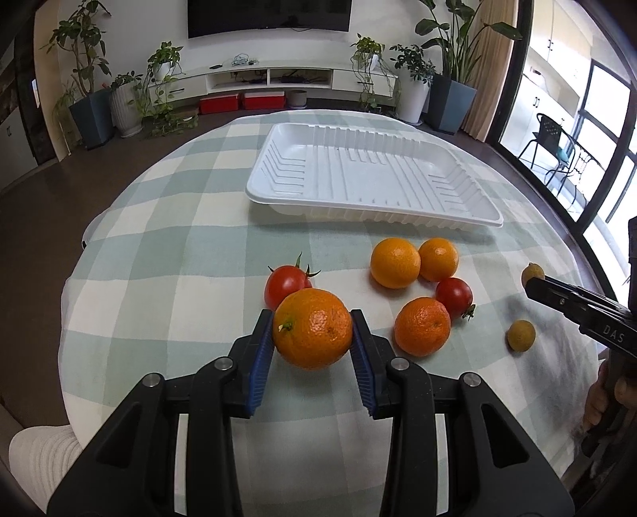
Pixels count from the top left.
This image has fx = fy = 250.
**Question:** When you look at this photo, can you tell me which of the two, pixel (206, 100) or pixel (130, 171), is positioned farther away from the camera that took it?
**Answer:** pixel (206, 100)

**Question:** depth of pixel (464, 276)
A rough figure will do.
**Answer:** 21 cm

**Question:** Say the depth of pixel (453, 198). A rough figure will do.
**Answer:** 29 cm

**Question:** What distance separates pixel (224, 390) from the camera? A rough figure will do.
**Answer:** 6 cm

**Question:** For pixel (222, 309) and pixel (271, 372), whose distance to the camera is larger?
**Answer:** pixel (222, 309)

